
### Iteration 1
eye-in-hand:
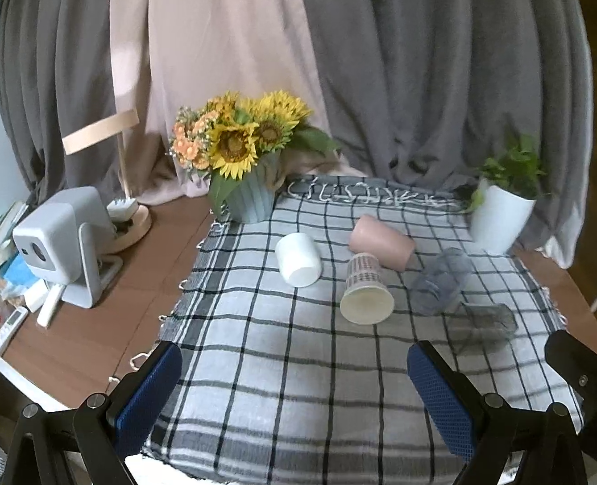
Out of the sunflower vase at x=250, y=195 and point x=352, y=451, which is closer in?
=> point x=352, y=451
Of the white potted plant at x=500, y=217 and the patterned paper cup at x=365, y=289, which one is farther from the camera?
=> the white potted plant
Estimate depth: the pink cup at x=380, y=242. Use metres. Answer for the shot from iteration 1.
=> 0.440 m

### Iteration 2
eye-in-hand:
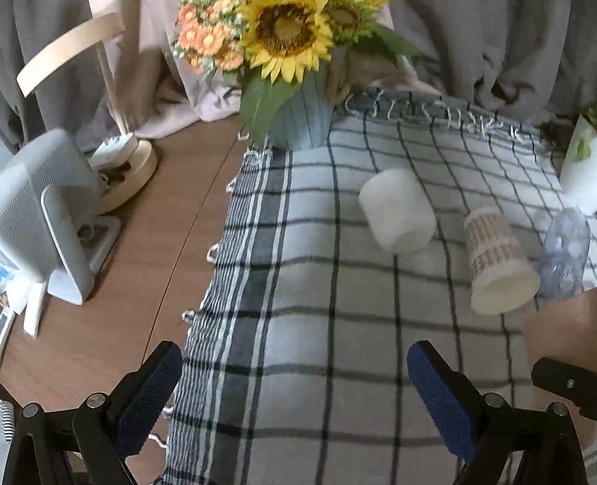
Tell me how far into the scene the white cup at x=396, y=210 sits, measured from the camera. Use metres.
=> 0.236 m
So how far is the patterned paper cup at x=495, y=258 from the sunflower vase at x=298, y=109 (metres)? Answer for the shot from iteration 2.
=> 0.289 m
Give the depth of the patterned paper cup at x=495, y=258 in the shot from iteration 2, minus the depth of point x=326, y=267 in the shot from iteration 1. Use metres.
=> -0.275 m
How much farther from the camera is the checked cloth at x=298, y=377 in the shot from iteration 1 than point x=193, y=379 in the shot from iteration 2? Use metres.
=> 0.098 m
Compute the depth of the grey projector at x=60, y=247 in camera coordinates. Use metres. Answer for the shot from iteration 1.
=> 0.305 m
